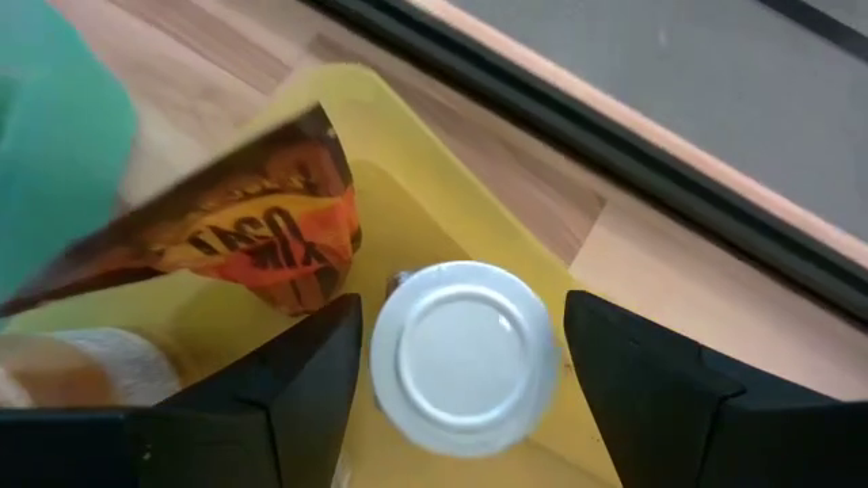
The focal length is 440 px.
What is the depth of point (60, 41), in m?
0.162
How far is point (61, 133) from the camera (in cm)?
17.0
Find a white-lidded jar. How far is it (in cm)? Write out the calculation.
Pixel: (464, 355)
Opposite edges: (451, 454), (478, 262)
Span in the image = sqrt((478 - 451)^2 + (454 - 262)^2) = 194 px
True span: about 4.5 cm
Distance = focal length * true span / span in the image = 440 * 4.5 / 194 = 10.2 cm
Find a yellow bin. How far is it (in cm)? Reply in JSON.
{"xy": [407, 190], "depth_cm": 22.0}
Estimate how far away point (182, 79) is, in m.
0.224
